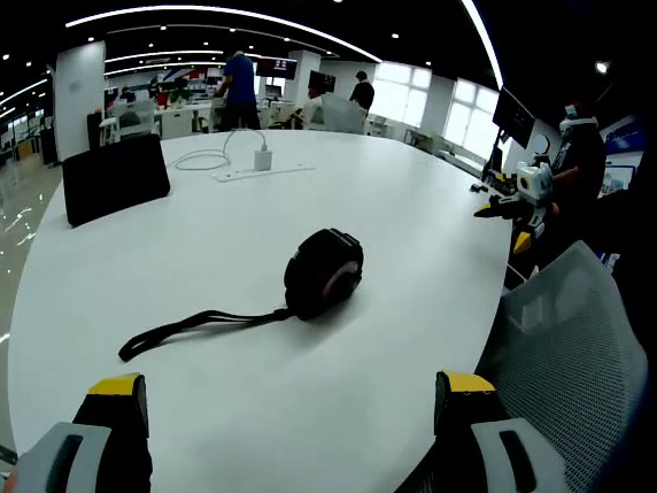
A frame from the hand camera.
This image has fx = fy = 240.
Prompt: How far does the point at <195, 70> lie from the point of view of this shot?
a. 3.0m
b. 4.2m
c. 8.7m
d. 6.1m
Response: b.

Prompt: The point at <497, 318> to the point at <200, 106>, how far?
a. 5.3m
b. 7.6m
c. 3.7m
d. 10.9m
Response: c.

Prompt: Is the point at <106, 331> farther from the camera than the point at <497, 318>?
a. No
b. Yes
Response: a.

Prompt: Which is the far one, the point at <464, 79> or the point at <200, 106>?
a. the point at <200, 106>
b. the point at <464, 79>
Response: b.

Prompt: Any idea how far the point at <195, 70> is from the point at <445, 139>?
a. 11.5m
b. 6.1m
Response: b.

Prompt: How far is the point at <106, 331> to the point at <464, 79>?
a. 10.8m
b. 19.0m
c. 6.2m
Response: c.

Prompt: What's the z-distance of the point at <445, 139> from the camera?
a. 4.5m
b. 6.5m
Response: a.

